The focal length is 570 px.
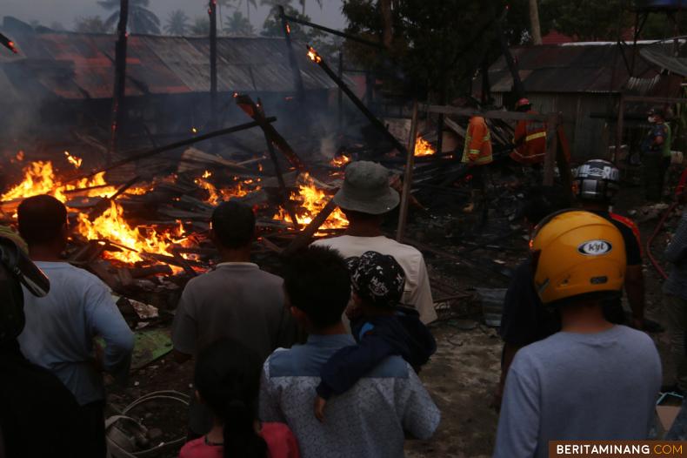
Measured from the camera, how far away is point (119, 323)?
9.70ft

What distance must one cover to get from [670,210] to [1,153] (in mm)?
16094

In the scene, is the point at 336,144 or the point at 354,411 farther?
the point at 336,144

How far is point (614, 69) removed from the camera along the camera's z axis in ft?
56.0

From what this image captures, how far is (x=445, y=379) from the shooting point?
232 inches

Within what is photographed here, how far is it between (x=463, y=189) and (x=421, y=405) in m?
11.2

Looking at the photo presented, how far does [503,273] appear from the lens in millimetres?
8578

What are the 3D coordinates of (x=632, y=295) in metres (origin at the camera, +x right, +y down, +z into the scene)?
(2.11, 0.49, 4.17)

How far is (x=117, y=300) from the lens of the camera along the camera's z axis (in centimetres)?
699

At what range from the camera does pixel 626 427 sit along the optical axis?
6.84 feet

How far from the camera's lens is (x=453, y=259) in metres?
8.54

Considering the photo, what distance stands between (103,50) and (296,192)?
14.6 m

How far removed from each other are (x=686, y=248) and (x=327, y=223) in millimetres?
6874

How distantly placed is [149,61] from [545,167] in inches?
797

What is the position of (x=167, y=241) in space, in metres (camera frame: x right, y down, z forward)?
(-3.07, 0.22, 9.97)

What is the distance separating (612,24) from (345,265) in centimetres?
3009

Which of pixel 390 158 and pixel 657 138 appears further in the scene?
pixel 390 158

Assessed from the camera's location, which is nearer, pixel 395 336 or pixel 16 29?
pixel 395 336

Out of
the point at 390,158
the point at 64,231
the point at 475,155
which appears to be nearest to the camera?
the point at 64,231

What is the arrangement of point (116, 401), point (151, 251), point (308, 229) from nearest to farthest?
point (116, 401), point (308, 229), point (151, 251)

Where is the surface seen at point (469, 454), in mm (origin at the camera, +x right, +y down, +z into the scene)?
(1027, 1837, 4668)

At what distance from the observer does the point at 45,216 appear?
292cm

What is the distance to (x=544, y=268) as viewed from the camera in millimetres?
2105
